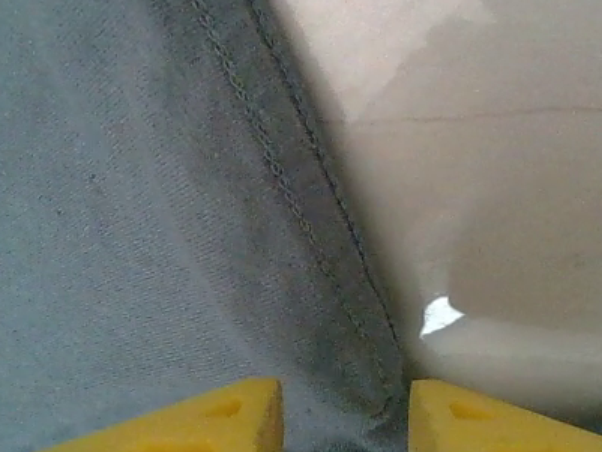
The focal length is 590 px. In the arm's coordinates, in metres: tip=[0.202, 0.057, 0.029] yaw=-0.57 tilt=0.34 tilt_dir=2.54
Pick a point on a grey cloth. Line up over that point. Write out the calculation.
Grey cloth: pixel (108, 232)
Spot straight below the gripper: (375, 344)
Offset right in the image ≈ -0.057 m
Offset up in the image ≈ 0.012 m
Image right, in the arm's axes = (cos(yaw), sin(yaw)) = (cos(-0.57), sin(-0.57)) = (0.842, -0.540)
Image up, in the arm's axes = (-sin(yaw), cos(yaw)) = (0.540, 0.842)
Move = offset right × image right + offset up × image up = -0.057 × (0.842, -0.540) + 0.012 × (0.540, 0.842) = (-0.042, 0.041) m
Target = tip + move = (0.202, 0.057) + (-0.042, 0.041) = (0.160, 0.098) m
Distance to move = √((-0.042)² + 0.041²) = 0.059 m
Lined up before the move (within 0.02 m)? 0.059 ≥ 0.02, so no
